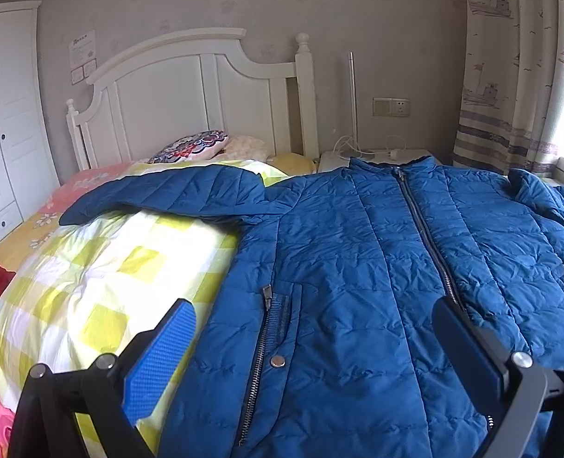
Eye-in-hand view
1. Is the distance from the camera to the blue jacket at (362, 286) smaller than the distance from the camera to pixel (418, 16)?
yes
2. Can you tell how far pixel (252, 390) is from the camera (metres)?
0.214 m
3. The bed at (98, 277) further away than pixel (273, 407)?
yes
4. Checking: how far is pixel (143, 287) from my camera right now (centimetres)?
33.1 cm
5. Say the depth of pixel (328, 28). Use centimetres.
103.8 cm
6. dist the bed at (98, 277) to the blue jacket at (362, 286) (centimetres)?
33.9 cm
